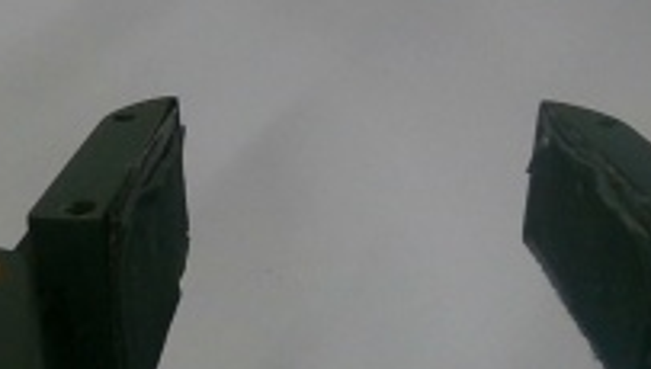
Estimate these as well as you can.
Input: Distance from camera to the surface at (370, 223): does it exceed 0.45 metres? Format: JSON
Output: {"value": false}
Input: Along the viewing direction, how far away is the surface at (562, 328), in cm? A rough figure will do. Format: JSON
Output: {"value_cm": 20}
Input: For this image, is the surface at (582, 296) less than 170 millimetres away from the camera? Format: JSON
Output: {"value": true}
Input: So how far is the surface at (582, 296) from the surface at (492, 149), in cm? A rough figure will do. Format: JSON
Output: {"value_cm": 12}
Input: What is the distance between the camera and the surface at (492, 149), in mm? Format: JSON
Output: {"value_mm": 217}
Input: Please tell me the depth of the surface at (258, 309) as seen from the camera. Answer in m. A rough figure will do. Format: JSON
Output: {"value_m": 0.19}
